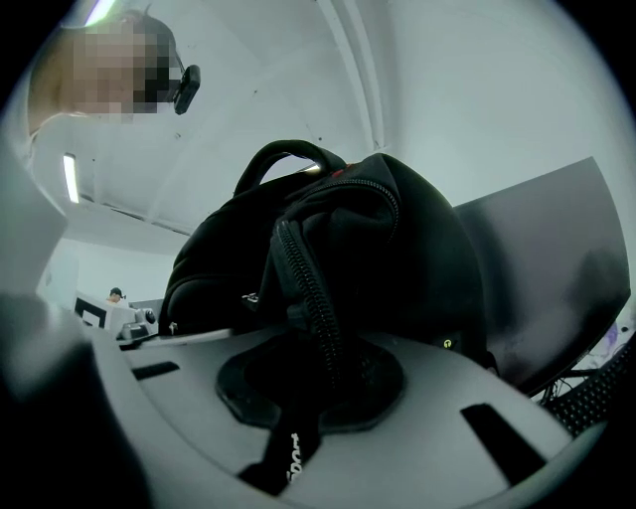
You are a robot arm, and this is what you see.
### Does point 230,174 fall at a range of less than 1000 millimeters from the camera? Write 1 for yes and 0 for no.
0

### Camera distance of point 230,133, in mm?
1609 millimeters.

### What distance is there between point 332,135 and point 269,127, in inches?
38.0 inches.

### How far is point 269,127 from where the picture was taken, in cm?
171.5 centimeters.

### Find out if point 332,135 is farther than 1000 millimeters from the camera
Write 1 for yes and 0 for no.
1

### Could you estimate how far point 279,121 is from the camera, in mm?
1663 millimeters.

